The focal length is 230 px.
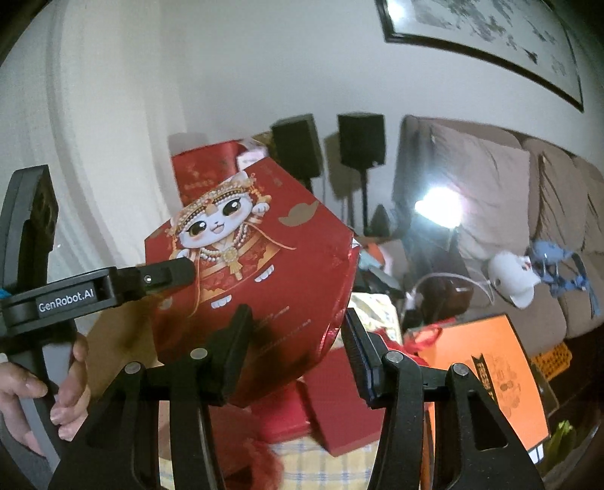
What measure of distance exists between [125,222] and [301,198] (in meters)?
0.554

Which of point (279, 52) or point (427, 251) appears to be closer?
point (427, 251)

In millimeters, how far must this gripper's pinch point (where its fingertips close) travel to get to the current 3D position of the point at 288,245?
43

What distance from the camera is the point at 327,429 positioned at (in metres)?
0.183

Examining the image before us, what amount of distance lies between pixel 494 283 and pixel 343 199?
0.811 meters

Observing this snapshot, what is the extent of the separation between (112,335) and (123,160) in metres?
0.450

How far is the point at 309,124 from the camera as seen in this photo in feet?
2.268

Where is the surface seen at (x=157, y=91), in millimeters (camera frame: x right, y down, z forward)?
(-492, -564, 570)

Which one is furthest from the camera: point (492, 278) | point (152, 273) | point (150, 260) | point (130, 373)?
point (492, 278)

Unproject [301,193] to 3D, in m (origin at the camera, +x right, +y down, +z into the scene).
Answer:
(0.004, -0.042, 0.167)

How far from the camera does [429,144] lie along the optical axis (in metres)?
0.760

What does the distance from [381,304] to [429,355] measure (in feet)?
0.490

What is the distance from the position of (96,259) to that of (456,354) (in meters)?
0.814

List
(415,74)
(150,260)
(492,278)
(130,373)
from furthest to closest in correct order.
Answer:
(415,74) → (492,278) → (150,260) → (130,373)

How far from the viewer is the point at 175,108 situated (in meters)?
0.758

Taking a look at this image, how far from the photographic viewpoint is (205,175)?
28.28 inches

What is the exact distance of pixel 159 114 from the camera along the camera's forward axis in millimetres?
593

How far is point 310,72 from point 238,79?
1.037 feet

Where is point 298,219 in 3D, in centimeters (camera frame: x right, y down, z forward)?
(0.2, -2.0, 15.3)

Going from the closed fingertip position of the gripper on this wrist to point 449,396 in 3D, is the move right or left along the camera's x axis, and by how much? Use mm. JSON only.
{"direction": "right", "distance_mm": 50}

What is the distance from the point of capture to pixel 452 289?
17.29 inches

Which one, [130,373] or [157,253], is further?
[157,253]

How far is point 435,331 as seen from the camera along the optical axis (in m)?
0.335

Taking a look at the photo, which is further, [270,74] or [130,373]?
[270,74]

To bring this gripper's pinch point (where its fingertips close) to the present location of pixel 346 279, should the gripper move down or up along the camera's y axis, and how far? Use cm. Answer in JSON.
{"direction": "up", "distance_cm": 2.2}

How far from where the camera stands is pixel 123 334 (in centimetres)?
39.3

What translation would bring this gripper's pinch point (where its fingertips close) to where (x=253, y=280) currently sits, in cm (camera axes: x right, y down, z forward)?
(-2.7, -1.8, 1.1)
